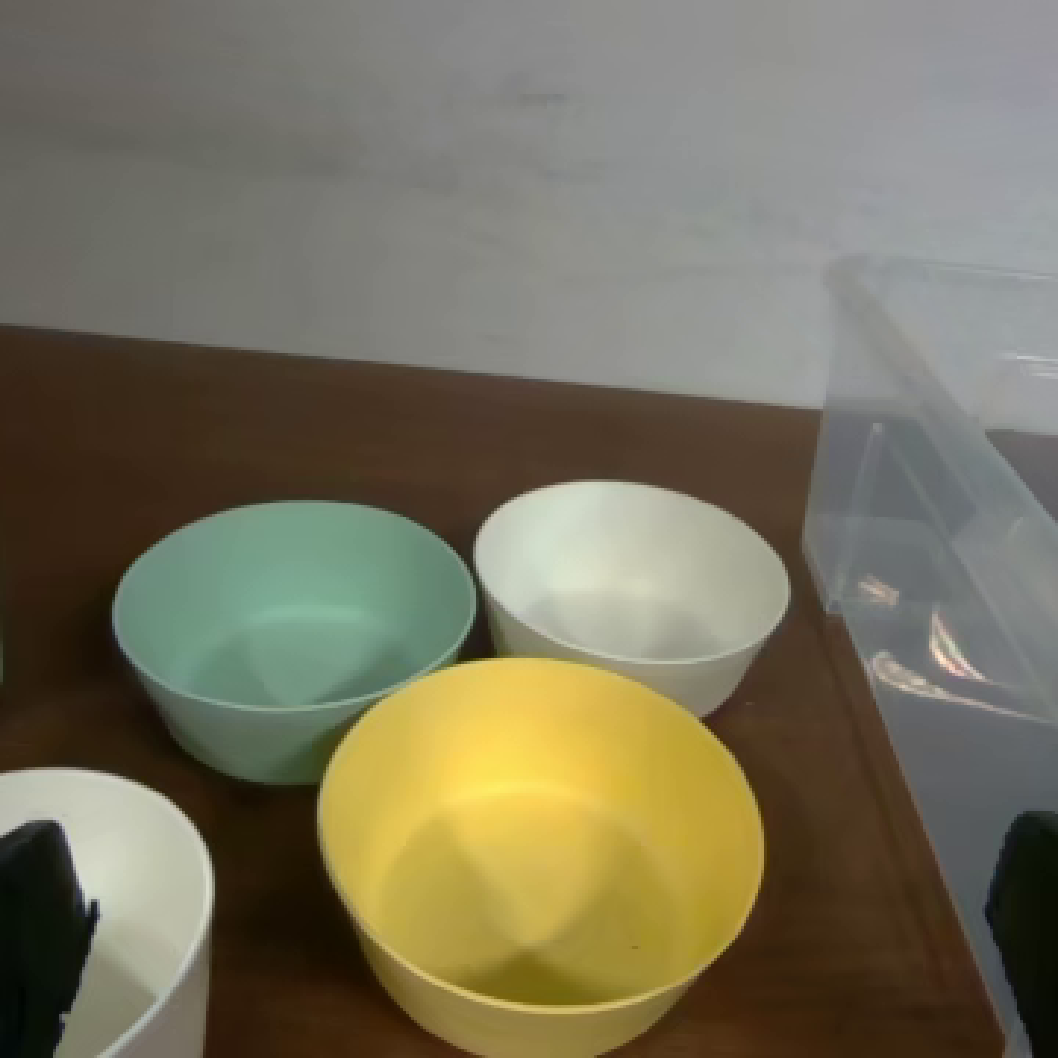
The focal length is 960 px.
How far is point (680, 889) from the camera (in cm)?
27.7
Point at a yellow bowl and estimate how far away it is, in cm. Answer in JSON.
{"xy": [536, 803], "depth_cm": 30.7}
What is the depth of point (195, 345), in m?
0.61
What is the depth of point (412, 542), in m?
0.37
